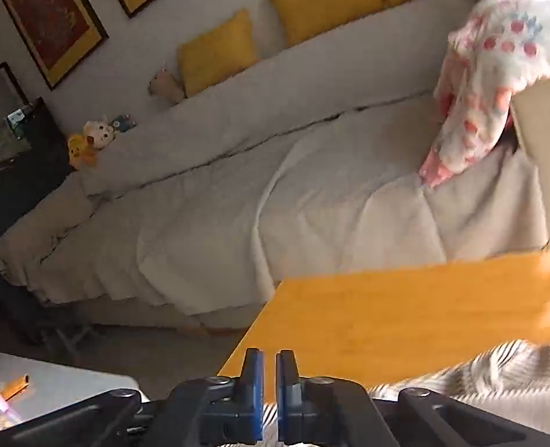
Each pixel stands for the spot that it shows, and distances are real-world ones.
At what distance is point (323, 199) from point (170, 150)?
119.8 centimetres

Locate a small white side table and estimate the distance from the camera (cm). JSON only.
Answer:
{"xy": [39, 387], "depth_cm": 83.1}

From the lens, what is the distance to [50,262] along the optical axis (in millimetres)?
1844

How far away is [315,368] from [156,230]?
105.4 cm

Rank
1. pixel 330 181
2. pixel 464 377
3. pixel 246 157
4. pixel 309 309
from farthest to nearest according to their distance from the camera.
1. pixel 246 157
2. pixel 330 181
3. pixel 309 309
4. pixel 464 377

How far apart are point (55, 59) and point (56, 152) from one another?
1.943 feet

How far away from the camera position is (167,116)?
189.8 centimetres

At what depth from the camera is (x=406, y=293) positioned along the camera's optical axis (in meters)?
0.39

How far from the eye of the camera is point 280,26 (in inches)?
61.50

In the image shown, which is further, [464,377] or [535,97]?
[535,97]

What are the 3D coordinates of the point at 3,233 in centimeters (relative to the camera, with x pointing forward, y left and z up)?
(209.7, 151.7, -2.9)

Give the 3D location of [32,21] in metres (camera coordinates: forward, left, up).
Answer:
(2.159, 1.465, 1.267)

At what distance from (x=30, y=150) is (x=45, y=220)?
0.67 meters

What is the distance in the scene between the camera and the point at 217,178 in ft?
4.70

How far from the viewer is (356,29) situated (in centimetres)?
131.4

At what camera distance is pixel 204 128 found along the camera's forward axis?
5.891ft

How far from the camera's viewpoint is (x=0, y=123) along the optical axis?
243.3cm

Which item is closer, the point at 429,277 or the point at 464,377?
the point at 464,377
